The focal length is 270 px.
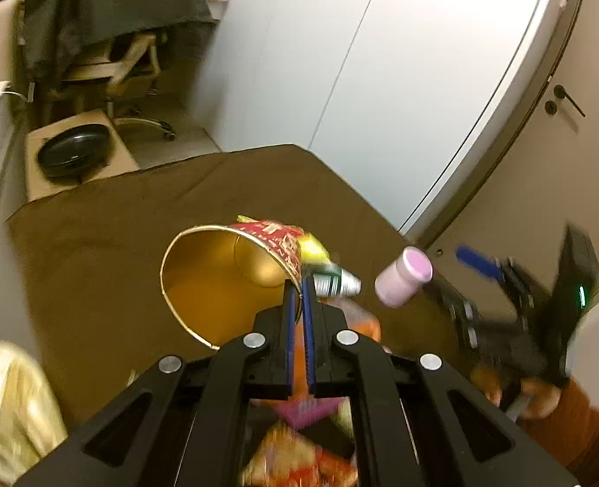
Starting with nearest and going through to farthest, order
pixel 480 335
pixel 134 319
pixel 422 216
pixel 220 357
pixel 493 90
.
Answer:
pixel 220 357 → pixel 480 335 → pixel 134 319 → pixel 493 90 → pixel 422 216

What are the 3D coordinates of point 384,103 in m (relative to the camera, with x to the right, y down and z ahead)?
(0.205, -0.332, 0.554)

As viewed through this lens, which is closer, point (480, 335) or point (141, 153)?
point (480, 335)

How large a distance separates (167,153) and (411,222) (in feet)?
3.521

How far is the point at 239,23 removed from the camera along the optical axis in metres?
0.788

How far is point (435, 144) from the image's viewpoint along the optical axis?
0.506 metres

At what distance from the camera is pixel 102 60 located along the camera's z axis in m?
0.531

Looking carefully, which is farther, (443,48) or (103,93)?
(103,93)

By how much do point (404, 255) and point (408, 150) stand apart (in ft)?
1.183

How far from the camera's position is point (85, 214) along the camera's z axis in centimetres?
23.6

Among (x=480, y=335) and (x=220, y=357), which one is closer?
(x=220, y=357)

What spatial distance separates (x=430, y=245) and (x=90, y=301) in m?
1.252

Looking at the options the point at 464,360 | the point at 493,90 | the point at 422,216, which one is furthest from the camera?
the point at 422,216

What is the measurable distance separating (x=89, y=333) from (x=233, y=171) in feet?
0.981

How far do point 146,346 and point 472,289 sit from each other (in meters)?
1.216

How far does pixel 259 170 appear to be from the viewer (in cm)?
41.4

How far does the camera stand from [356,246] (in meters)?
0.391

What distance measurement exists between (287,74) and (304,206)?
587mm

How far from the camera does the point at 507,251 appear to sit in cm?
85.6

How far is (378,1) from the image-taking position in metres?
0.421

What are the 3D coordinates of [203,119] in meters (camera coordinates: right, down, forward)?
(-0.519, -0.660, 1.258)

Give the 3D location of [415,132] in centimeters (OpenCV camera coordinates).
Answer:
(26.5, -24.8, 53.0)

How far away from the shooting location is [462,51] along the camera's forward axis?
0.362 meters
